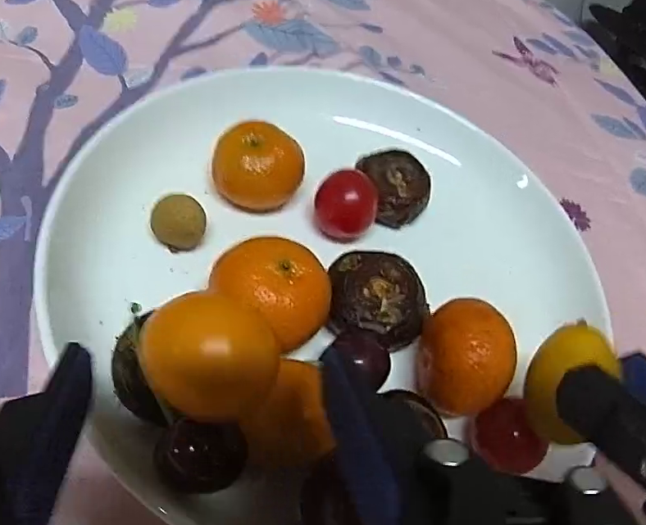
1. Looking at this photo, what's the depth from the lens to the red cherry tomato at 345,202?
22.4 centimeters
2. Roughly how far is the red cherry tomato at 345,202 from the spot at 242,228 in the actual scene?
4.9 centimeters
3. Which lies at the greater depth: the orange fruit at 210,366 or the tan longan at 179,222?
the tan longan
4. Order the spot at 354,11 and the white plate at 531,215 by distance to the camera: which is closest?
the white plate at 531,215
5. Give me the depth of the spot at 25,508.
6.1 centimeters
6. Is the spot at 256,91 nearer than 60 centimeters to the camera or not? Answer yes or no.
yes
